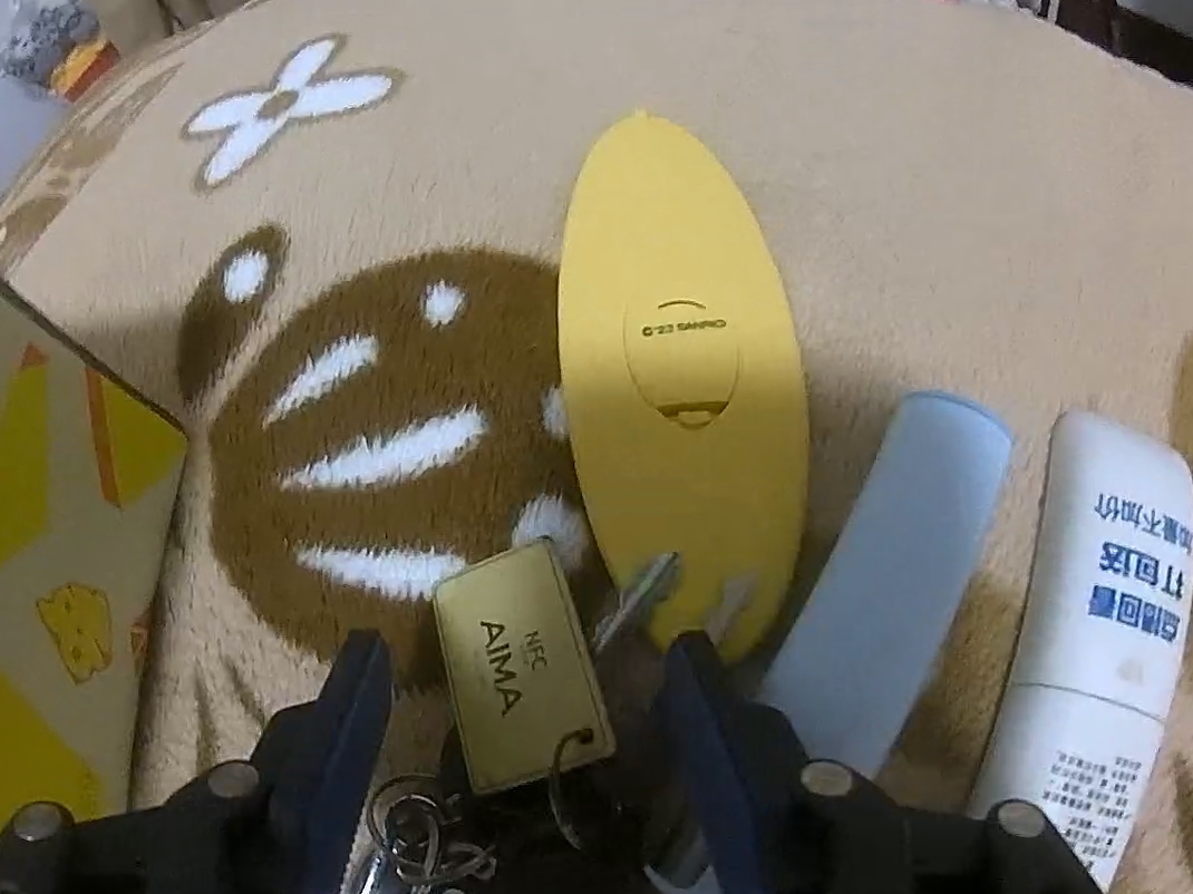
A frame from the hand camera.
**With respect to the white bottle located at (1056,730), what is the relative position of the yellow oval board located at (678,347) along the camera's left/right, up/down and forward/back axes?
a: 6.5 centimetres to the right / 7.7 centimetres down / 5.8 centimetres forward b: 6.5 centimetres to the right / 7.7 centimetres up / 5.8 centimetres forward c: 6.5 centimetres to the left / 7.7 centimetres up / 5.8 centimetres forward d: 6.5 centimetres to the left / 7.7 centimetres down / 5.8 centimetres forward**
c

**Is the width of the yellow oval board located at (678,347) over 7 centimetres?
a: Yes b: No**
b

